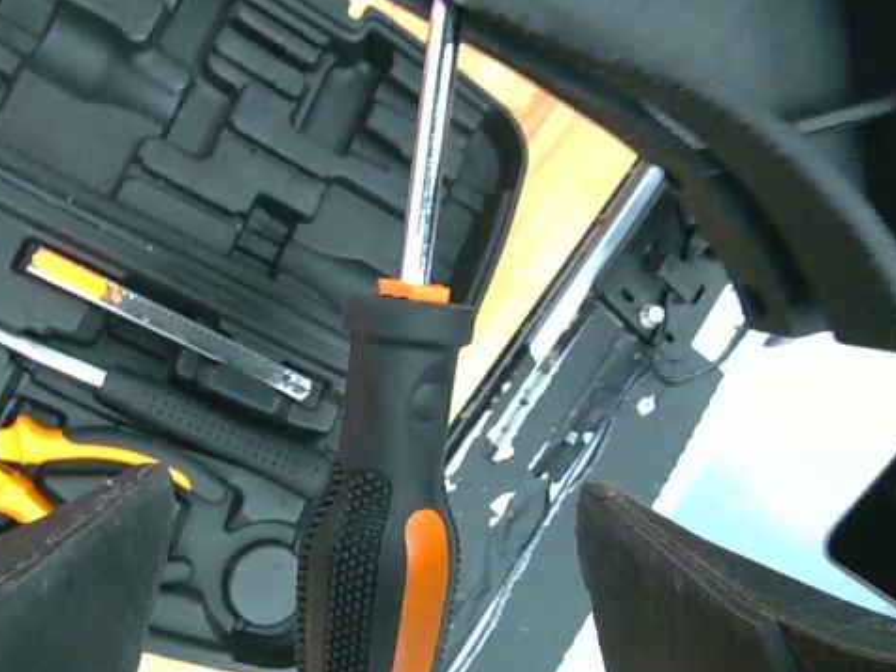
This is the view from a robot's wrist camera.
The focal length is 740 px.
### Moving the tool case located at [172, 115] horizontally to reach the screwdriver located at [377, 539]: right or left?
Right

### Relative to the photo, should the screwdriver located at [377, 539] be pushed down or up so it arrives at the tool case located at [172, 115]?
Up

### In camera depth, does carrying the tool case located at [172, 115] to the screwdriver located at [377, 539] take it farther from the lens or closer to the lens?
Closer

